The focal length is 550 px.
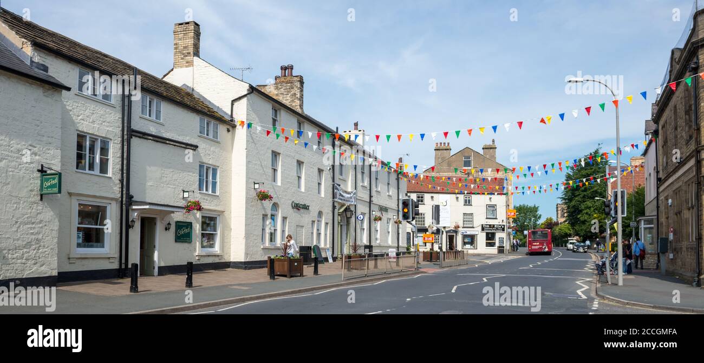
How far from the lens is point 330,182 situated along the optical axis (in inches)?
1367

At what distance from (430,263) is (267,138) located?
1513 cm

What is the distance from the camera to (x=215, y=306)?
45.2ft

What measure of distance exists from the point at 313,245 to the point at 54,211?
17.8m

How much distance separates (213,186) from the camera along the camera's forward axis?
24844 mm

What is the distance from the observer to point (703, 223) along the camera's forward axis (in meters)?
18.7

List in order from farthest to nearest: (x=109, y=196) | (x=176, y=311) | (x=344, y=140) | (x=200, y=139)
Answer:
(x=344, y=140) > (x=200, y=139) > (x=109, y=196) > (x=176, y=311)

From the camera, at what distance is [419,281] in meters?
21.0

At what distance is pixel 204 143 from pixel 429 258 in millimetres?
19699

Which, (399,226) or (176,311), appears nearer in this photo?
(176,311)

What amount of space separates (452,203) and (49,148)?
2190 inches

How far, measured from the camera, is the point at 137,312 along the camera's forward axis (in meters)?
11.9

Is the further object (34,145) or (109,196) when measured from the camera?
(109,196)

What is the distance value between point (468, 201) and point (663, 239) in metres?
42.2

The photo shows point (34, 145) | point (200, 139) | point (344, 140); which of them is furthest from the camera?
point (344, 140)

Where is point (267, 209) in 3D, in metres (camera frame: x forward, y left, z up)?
(27.45, 4.19, -1.41)

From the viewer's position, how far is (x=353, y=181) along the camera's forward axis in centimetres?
3822

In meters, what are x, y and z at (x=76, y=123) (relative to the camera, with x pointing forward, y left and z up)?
(17.70, 8.79, 1.86)

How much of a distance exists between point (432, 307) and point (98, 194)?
11913 millimetres

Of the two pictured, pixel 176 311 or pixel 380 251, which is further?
pixel 380 251

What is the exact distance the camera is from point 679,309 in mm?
12961

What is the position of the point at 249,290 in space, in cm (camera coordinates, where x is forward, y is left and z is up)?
(1703, 313, -333)

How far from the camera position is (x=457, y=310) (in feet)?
39.2
